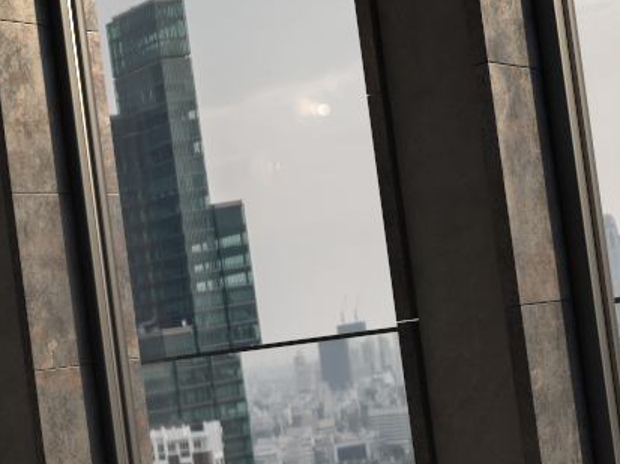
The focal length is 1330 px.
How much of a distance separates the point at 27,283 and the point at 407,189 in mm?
1599

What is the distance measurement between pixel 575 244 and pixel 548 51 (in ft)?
1.65

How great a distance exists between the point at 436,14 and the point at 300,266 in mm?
999

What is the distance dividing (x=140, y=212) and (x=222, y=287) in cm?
45

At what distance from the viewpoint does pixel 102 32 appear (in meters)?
4.62

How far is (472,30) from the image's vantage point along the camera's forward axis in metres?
3.29

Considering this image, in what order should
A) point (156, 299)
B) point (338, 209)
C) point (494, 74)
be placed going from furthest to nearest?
point (156, 299), point (338, 209), point (494, 74)

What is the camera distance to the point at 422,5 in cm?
343

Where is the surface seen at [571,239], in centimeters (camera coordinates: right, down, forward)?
(67, 2, 341)

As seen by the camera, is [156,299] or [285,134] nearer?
[285,134]

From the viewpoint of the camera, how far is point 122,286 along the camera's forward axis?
4.59 metres

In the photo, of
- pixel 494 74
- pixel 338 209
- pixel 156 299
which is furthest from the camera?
pixel 156 299

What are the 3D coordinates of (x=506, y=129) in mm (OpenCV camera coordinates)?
(486, -251, 3285)

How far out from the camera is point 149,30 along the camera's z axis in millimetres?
4474

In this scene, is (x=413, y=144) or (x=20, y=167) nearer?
(x=413, y=144)

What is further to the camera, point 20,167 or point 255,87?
point 20,167

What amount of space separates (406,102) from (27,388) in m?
1.79

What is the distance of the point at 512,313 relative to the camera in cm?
323

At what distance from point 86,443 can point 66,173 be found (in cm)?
95

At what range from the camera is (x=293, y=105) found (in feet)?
13.3

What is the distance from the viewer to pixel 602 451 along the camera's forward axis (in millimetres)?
3362

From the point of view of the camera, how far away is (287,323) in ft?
13.5

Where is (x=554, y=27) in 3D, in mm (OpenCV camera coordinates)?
(630, -524, 3435)
